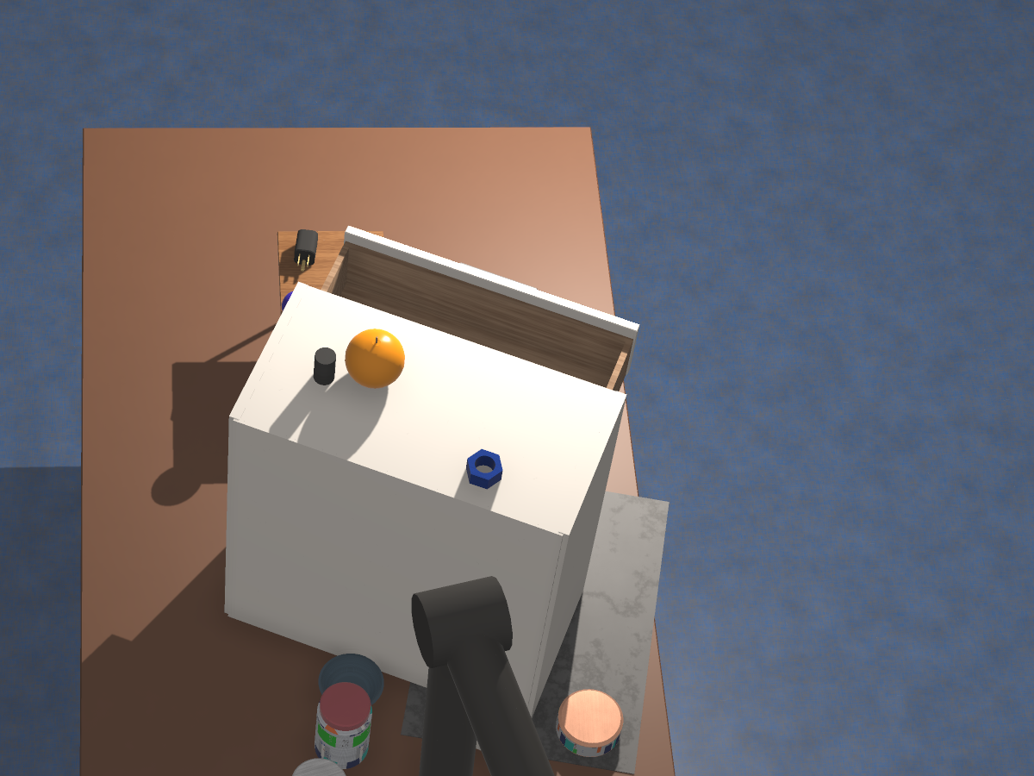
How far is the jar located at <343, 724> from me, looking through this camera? 3.50 m.
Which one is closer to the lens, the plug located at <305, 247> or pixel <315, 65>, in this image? The plug located at <305, 247>.
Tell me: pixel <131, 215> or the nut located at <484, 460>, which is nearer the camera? The nut located at <484, 460>.
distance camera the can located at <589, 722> 3.63 m.
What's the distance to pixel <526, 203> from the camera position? 4.17 m.
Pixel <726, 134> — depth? 5.46 m.
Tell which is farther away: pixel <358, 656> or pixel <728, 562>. Pixel <728, 562>.
